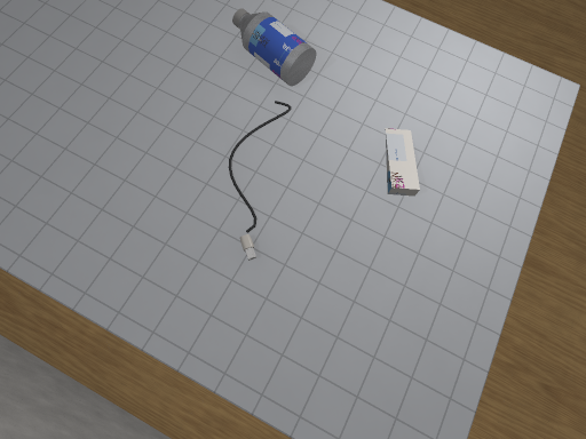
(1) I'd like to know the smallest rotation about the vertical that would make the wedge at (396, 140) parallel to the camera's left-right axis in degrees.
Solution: 87°
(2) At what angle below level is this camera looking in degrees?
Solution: 69°
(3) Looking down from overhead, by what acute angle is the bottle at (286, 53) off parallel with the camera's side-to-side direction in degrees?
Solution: 44°
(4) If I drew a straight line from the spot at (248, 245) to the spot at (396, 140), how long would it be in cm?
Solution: 29.6 centimeters
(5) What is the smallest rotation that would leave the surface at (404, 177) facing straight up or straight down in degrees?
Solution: 11°
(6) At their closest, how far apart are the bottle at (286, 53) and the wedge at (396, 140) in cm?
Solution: 16.2 centimeters
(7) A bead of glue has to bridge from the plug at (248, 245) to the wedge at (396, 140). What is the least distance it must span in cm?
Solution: 22.1 centimeters
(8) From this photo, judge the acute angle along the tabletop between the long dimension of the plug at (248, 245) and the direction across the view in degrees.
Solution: 70°
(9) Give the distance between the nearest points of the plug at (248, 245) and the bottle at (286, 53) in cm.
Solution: 26.1 centimeters
